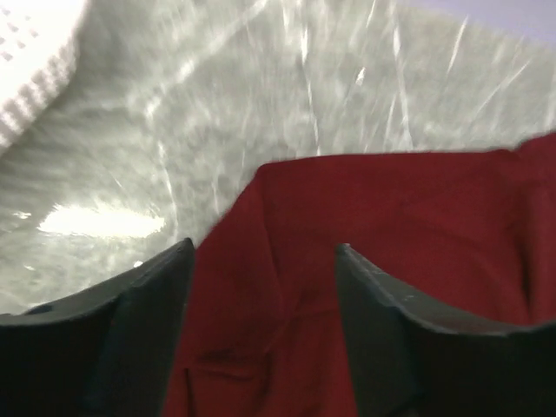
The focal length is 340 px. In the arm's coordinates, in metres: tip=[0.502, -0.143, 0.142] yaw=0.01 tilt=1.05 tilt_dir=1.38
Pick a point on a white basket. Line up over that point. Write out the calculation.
White basket: at (39, 49)
Going straight down, the gripper lands at: (219, 253)
Offset right in the image ≈ -0.104 m
Offset up in the image ≈ 0.095 m
Image right, in the arm's axes = (cos(yaw), sin(yaw)) = (cos(0.01), sin(0.01)) = (1.000, 0.010)
Image up, in the arm's axes = (-sin(yaw), cos(yaw)) = (-0.010, 1.000)
Move = offset right × image right + offset up × image up = -0.104 × (1.000, 0.010) + 0.095 × (-0.010, 1.000) = (-0.105, 0.094) m
Goal = tip + move = (0.502, -0.143) + (-0.105, 0.094) = (0.397, -0.049) m
Length of the move = √((-0.105)² + 0.094²) = 0.141 m
Lined up before moving (within 0.02 m)? 0.141 ≥ 0.02, so no
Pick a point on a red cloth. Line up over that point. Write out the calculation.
Red cloth: at (460, 225)
Going straight down, the gripper lands at: (219, 253)
Offset right in the image ≈ 0.236 m
Offset up in the image ≈ 0.031 m
Image right, in the arm's axes = (cos(yaw), sin(yaw)) = (cos(0.01), sin(0.01)) = (1.000, 0.010)
Image up, in the arm's axes = (-sin(yaw), cos(yaw)) = (-0.010, 1.000)
Move = offset right × image right + offset up × image up = 0.236 × (1.000, 0.010) + 0.031 × (-0.010, 1.000) = (0.236, 0.033) m
Goal = tip + move = (0.502, -0.143) + (0.236, 0.033) = (0.738, -0.110) m
Length of the move = √(0.236² + 0.033²) = 0.238 m
Lined up before moving (within 0.02 m)? 0.238 ≥ 0.02, so no
